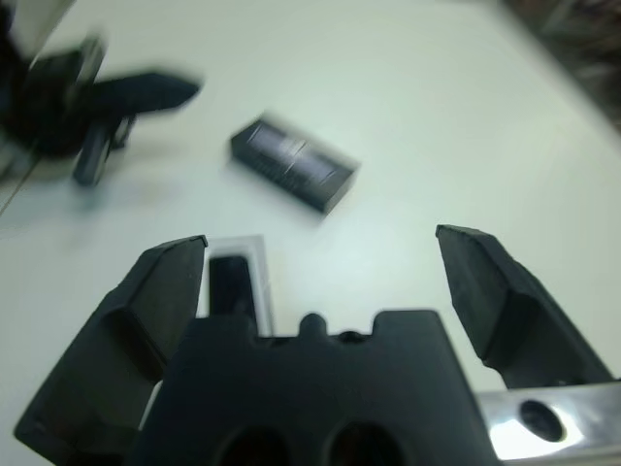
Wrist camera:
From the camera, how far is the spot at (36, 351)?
around 17.2 cm
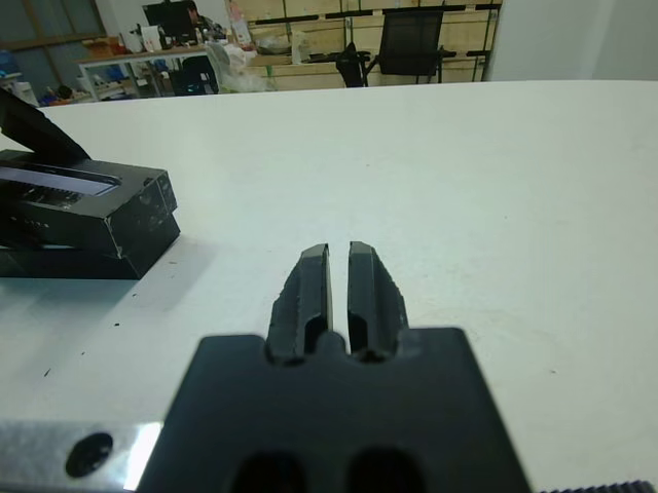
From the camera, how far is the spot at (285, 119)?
around 44.5 cm
